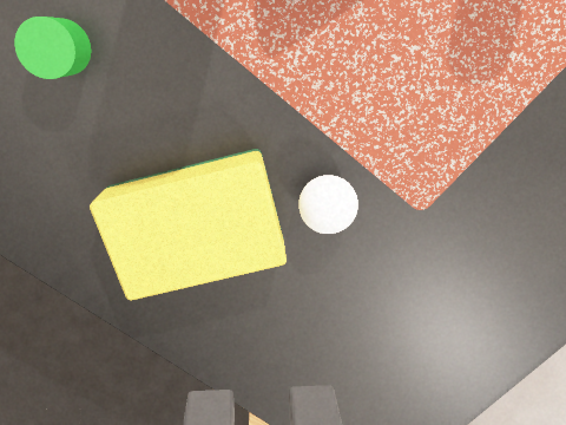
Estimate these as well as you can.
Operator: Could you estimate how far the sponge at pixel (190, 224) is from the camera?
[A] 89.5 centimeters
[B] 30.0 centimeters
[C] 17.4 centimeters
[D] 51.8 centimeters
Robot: B
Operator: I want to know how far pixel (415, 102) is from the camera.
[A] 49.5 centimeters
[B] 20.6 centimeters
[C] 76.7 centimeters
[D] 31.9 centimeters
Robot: D
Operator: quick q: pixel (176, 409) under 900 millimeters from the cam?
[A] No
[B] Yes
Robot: B
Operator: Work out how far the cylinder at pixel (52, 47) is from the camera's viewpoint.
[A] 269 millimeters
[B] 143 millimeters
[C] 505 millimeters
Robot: A
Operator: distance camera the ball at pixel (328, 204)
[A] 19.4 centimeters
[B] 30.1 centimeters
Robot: B
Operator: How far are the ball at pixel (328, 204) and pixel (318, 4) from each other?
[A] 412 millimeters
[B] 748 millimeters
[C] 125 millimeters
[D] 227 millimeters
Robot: C
